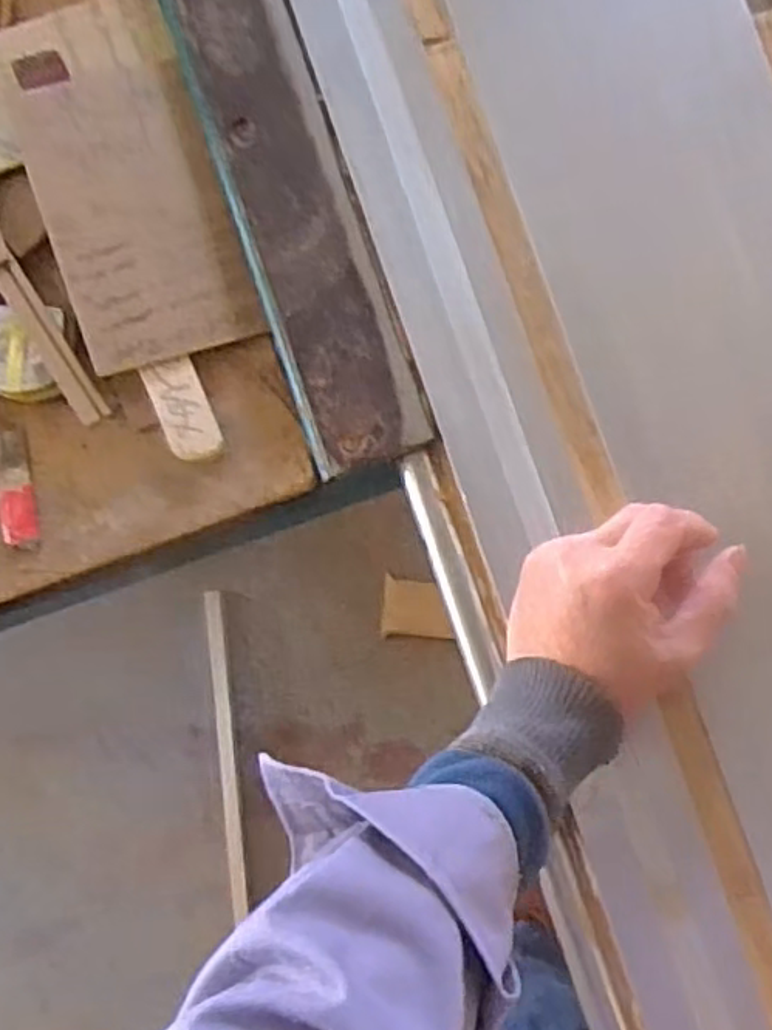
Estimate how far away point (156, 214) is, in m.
0.513
